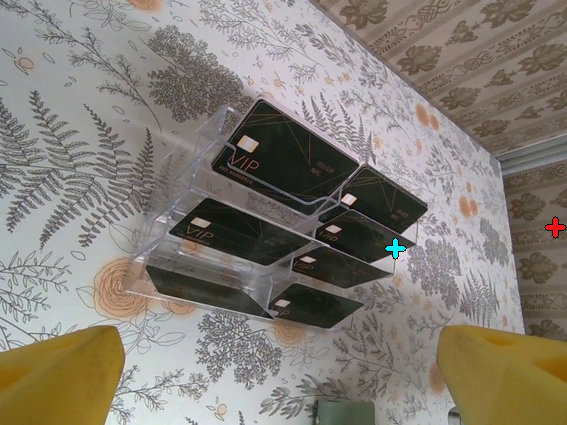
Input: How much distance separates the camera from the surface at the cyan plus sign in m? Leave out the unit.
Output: 0.300
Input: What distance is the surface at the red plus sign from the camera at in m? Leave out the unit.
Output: 0.731
